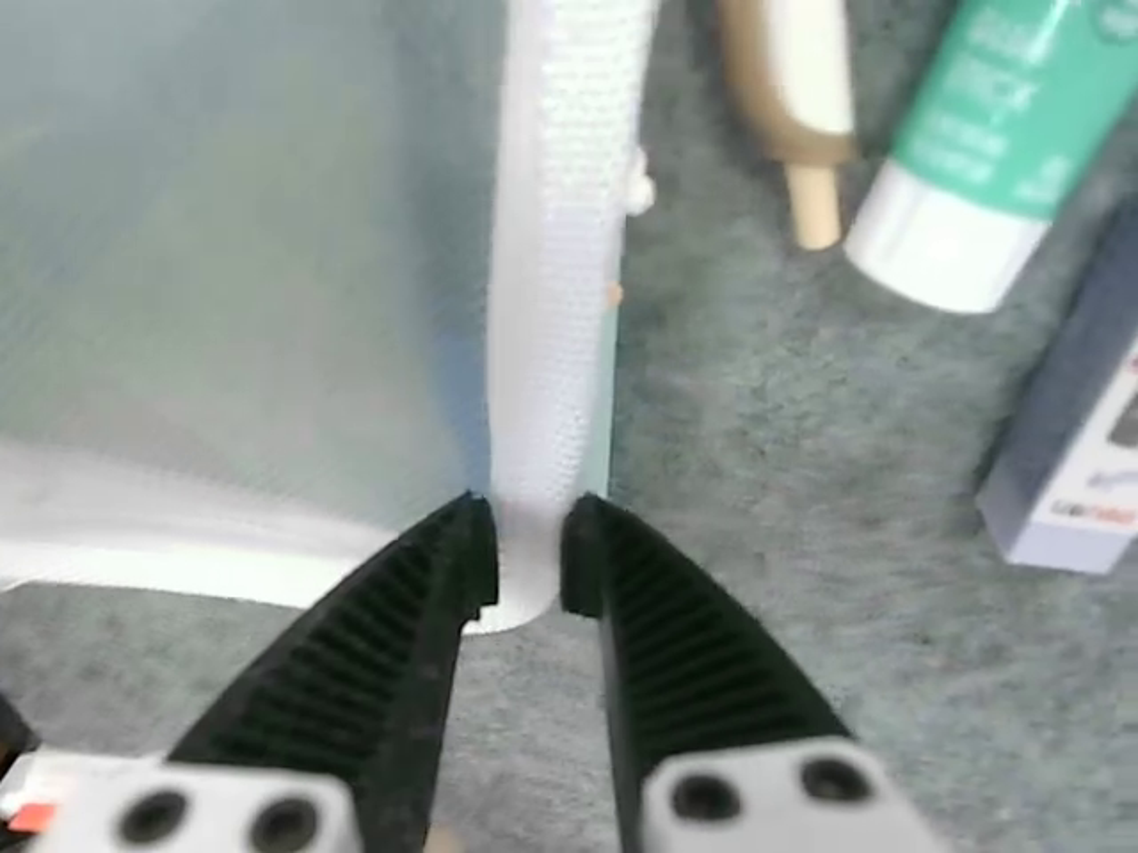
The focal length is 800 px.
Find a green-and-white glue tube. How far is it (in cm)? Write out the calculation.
Position in the image: (996, 125)
Edge pixels: (917, 98), (1076, 177)
Apparent size = √((1076 - 917)² + (177 - 98)²) = 178 px
True size ≈ 2.0 cm
Distance from the camera = focal length · true size / apparent size = 800 · 2.0 / 178 = 9.0 cm
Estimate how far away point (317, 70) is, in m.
0.104
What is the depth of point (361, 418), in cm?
13.7
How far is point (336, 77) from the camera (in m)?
0.104
